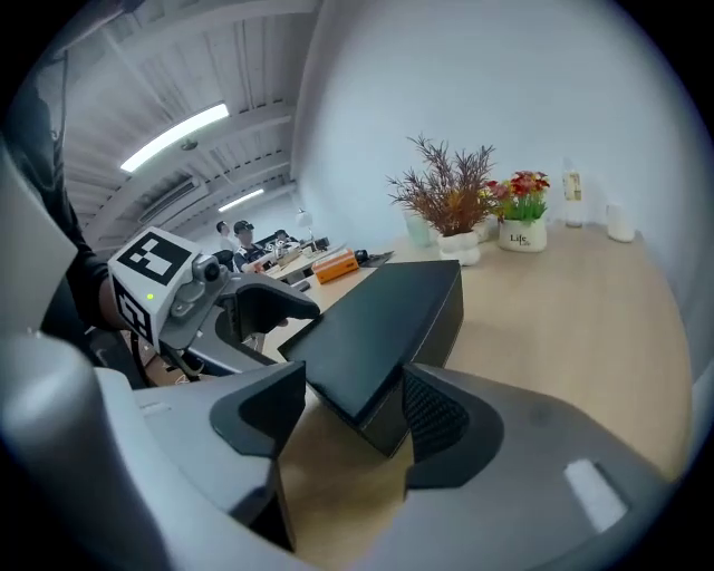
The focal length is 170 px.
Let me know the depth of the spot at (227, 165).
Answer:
roughly 268.5 cm
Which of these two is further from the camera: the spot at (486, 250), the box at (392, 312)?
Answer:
the spot at (486, 250)
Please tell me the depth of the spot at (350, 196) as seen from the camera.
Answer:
roughly 181.9 cm
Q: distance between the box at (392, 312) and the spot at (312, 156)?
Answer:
roughly 290.8 cm
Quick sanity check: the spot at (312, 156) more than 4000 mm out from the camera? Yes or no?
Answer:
no
